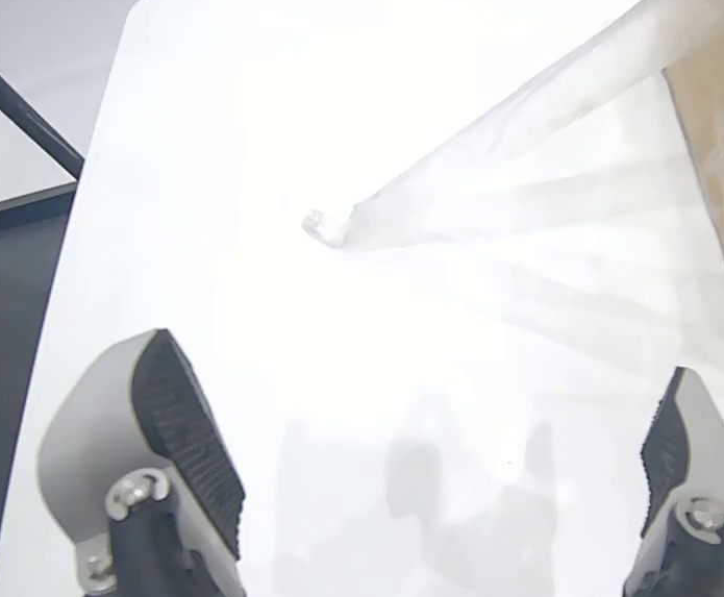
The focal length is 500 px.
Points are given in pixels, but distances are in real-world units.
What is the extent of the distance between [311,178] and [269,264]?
63 mm

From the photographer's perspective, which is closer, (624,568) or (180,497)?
(180,497)

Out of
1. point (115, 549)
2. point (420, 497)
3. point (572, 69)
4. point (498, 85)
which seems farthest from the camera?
point (498, 85)

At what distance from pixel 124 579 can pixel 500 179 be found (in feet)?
0.869

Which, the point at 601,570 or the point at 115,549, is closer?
the point at 115,549

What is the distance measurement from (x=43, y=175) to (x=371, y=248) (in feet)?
4.371

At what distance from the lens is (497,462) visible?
21.6cm

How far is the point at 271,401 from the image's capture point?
25.7cm

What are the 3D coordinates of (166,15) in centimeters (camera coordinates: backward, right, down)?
(-43.6, -15.9, -23.0)

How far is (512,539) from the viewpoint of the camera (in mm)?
199

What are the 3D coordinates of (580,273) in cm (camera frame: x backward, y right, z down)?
(-24.7, 11.2, -1.3)

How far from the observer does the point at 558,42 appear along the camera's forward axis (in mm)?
323

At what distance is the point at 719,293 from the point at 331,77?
0.913 feet

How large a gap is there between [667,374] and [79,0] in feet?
6.658

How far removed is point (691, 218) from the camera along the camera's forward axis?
0.246m

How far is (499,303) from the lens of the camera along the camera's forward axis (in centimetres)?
25.1

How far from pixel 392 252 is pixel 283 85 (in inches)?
6.49

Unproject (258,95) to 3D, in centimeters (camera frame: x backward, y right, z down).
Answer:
(-36.6, -7.1, -14.1)

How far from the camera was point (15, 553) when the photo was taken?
0.249 metres

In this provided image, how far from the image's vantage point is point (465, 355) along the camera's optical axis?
0.243 m

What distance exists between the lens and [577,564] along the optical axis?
18.8 cm

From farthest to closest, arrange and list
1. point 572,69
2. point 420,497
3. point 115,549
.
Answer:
point 420,497
point 572,69
point 115,549
